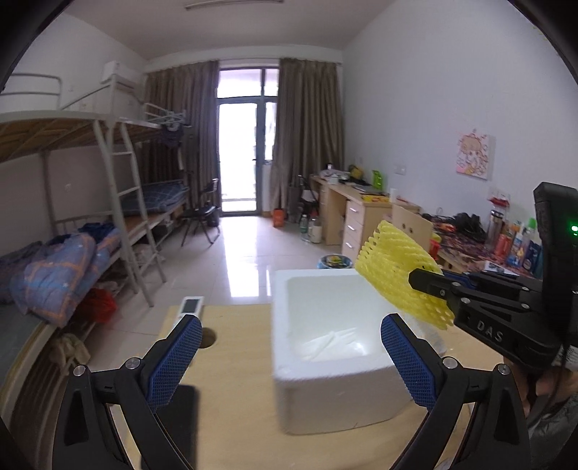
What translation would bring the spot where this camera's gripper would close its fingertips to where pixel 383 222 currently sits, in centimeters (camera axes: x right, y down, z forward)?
(8.4, -6.1, 5.7)

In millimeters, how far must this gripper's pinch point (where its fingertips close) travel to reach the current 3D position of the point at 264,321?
322

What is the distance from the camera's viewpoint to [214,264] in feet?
6.977

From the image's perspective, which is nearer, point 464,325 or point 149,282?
point 464,325

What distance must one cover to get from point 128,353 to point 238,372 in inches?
48.64

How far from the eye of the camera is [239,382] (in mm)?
295

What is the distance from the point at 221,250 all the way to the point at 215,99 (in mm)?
2366

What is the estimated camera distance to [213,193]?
3238mm

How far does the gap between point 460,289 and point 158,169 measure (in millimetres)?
3847

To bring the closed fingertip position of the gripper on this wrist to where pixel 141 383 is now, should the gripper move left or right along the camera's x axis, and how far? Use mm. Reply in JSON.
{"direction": "left", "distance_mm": 53}

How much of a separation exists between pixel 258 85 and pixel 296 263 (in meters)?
2.884

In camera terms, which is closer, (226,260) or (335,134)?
(226,260)

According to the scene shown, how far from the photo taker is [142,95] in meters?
2.326

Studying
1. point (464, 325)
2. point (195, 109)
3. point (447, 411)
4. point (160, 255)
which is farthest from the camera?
point (195, 109)

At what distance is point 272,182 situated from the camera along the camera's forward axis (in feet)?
10.988

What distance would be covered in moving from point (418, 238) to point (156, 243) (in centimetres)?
252.6

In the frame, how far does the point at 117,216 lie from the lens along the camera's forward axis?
116.1 cm

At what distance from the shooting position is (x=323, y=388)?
16.1 centimetres

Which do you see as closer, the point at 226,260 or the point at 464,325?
the point at 464,325

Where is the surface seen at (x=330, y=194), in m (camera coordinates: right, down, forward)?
(0.439, -0.627, 2.360)

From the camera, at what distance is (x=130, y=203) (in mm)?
2303

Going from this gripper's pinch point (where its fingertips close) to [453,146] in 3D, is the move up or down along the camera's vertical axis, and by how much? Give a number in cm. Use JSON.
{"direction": "up", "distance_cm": 77.0}

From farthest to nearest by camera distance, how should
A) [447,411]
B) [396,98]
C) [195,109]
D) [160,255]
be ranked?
[195,109] > [160,255] > [396,98] > [447,411]

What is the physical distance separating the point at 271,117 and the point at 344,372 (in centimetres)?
367.4

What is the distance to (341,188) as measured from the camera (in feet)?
7.226

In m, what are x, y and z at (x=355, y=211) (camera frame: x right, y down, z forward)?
(0.525, -0.325, 1.727)

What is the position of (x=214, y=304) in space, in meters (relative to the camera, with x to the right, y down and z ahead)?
(-0.572, 0.392, 1.575)
